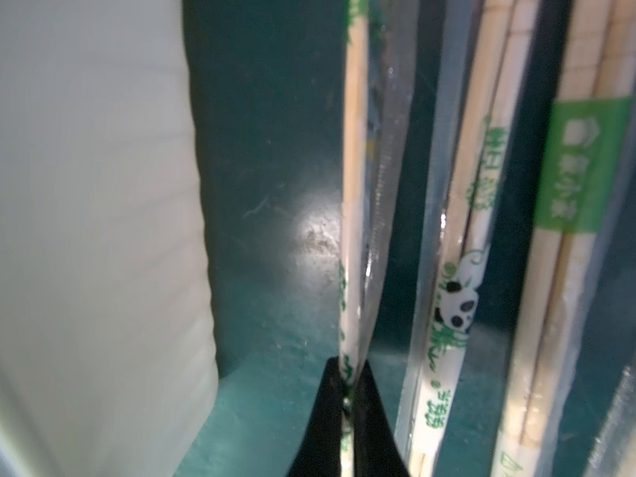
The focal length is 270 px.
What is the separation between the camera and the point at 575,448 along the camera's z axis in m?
0.086

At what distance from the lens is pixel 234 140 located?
8.7 cm

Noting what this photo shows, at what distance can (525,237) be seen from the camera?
0.221ft

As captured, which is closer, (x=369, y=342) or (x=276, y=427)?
(x=369, y=342)

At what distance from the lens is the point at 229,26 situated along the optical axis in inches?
2.89

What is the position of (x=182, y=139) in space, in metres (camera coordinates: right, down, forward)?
(-0.043, -0.030, 0.087)

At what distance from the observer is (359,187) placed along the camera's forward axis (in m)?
0.065

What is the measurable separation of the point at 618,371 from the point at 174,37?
0.154 m

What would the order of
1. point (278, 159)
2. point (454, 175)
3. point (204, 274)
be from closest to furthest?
point (454, 175) → point (278, 159) → point (204, 274)

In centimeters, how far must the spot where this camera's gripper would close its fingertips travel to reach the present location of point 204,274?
6.6

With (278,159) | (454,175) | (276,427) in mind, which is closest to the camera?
(454,175)

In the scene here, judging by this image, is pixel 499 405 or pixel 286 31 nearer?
pixel 286 31

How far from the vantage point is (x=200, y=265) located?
0.110 meters

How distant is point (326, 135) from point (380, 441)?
2.93 inches

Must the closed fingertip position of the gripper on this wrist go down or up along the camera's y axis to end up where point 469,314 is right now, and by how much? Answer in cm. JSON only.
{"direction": "up", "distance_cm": 2.7}

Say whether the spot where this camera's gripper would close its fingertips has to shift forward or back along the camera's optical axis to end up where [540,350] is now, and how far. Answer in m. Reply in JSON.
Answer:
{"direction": "back", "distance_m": 0.021}

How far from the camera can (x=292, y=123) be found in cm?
7.8

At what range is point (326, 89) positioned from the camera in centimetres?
7.1

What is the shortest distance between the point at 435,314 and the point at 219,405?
136mm

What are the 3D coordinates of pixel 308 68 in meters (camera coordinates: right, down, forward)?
(-0.002, -0.042, 0.070)

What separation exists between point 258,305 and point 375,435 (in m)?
0.064

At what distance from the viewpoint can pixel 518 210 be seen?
2.58 inches

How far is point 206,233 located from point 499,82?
102 mm

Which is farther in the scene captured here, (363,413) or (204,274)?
(204,274)

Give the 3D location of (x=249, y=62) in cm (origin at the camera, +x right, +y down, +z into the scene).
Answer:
(-1.9, -4.7, 7.5)

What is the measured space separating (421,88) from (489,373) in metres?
0.086

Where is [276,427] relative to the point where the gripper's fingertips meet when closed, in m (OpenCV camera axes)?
(-0.028, 0.045, 0.049)
